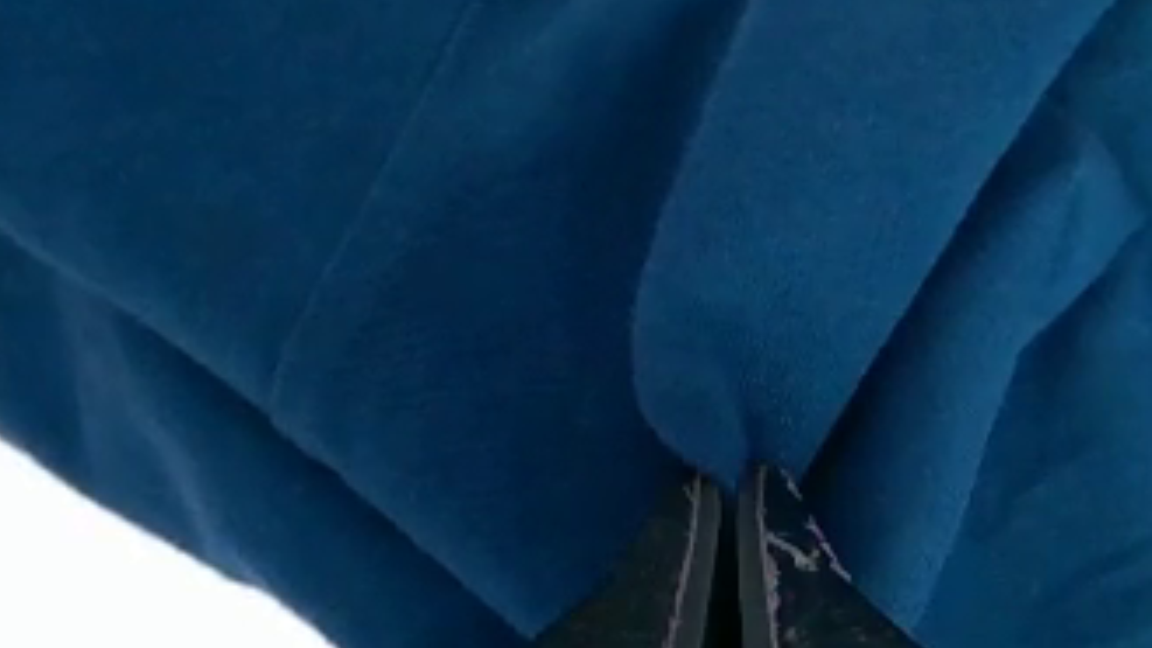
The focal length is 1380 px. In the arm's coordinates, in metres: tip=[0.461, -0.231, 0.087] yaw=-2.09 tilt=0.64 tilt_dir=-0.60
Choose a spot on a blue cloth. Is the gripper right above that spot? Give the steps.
Blue cloth: at (383, 204)
Where the gripper would land: (708, 332)
Gap right in the image ~ -0.046 m
Gap up in the image ~ 0.024 m
Image right, in the arm's axes = (cos(yaw), sin(yaw)) = (cos(-2.09), sin(-2.09)) = (-0.496, -0.868)
Image up, in the arm's axes = (-sin(yaw), cos(yaw)) = (0.868, -0.496)
Move = gap right * image right + gap up * image up = -0.046 * (-0.496, -0.868) + 0.024 * (0.868, -0.496) = (0.044, 0.028) m
New position = tip + move = (0.461, -0.231) + (0.044, 0.028) = (0.505, -0.203) m
Distance to move = sqrt(0.044**2 + 0.028**2) = 0.052 m
Lined up (within 0.02 m)? 0.052 >= 0.02, so no
